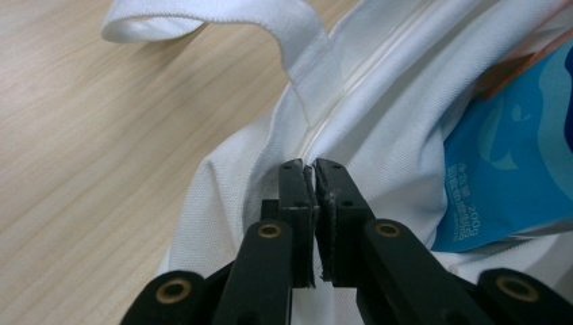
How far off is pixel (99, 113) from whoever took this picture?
about 16.8 cm

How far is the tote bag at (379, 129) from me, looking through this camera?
about 13.9 cm

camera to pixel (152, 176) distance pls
about 15.6 cm

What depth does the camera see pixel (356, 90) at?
about 12.7 cm

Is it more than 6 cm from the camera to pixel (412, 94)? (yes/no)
yes

